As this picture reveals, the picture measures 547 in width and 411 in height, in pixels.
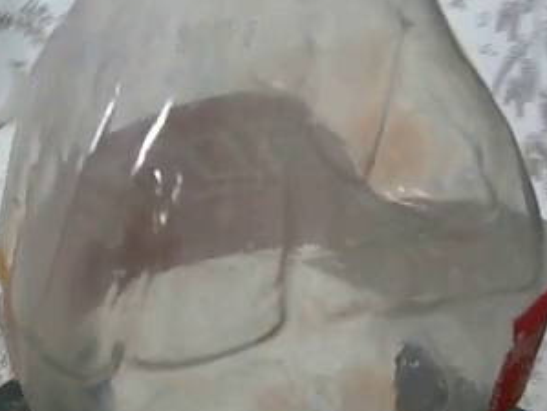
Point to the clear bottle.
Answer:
(273,284)

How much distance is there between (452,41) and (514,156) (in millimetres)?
57

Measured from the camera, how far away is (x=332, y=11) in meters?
0.323

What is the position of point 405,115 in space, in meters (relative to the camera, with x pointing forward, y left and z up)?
(0.312, -0.056, 0.038)

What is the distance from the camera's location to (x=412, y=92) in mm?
316

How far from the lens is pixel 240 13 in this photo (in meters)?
0.320

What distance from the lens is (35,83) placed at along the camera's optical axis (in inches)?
13.13

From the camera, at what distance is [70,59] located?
0.327 m

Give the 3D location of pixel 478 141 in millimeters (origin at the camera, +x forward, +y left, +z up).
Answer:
(312, -88, 27)

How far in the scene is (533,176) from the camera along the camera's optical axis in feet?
0.973

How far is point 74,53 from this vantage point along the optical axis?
12.88 inches

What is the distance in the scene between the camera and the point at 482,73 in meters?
0.309
